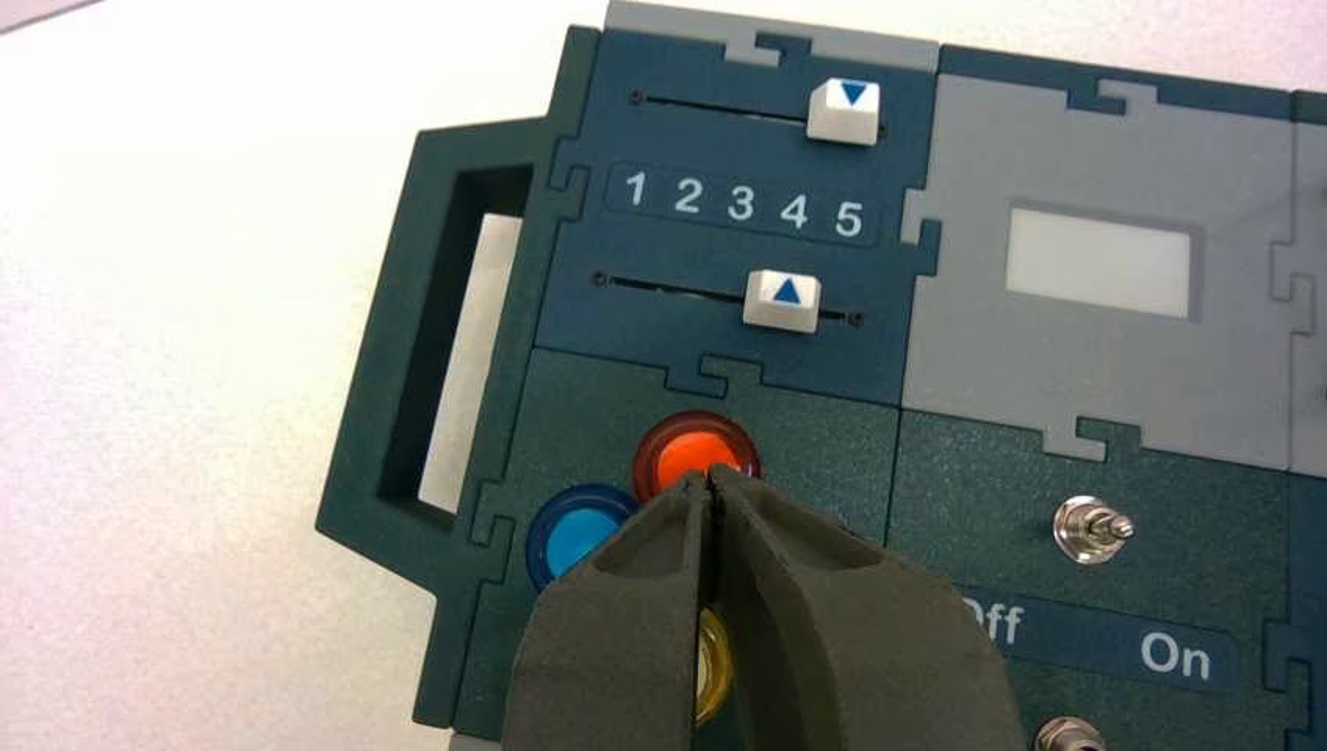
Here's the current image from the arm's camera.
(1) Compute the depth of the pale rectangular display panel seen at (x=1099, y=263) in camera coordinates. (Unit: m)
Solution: Roughly 0.185 meters
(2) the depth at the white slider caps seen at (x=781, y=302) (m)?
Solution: Roughly 0.170 meters
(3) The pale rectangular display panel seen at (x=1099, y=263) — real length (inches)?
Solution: Roughly 2.0 inches
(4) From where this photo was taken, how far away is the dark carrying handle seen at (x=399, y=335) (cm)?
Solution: Roughly 18.8 centimeters
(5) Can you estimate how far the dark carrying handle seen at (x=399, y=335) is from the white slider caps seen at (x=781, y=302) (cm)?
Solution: Roughly 10.4 centimeters
